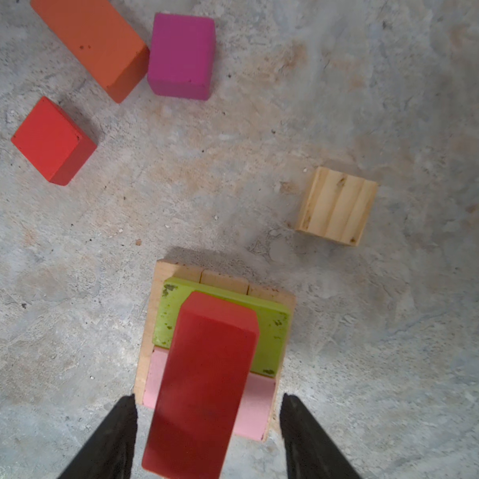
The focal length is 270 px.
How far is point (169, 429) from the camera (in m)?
0.096
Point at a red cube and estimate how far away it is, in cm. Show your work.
Location: (50, 138)
Edges: (32, 163), (73, 122)
Apparent span = sqrt((73 - 32)^2 + (163 - 122)^2) = 58 px
Actual span: about 3.1 cm
Depth = focal length * actual span / apparent span = 270 * 3.1 / 58 = 14.4 cm
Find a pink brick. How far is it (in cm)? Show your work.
Location: (183, 47)
Edges: (150, 52), (213, 59)
Apparent span = sqrt((213 - 150)^2 + (59 - 52)^2) = 63 px
Actual span: about 3.2 cm
Depth = focal length * actual span / apparent span = 270 * 3.2 / 63 = 13.7 cm
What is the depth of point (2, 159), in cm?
16.1
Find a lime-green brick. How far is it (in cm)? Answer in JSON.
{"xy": [273, 315], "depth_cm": 12.1}
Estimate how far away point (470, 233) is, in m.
0.138
